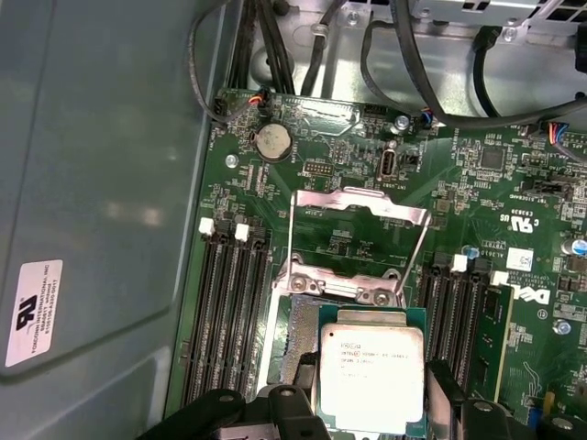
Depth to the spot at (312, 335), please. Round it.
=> 21 cm
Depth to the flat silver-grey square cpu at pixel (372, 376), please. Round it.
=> 15 cm
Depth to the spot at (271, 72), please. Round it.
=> 23 cm
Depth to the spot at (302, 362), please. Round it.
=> 15 cm
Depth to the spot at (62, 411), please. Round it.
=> 13 cm
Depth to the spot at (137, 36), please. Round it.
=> 14 cm
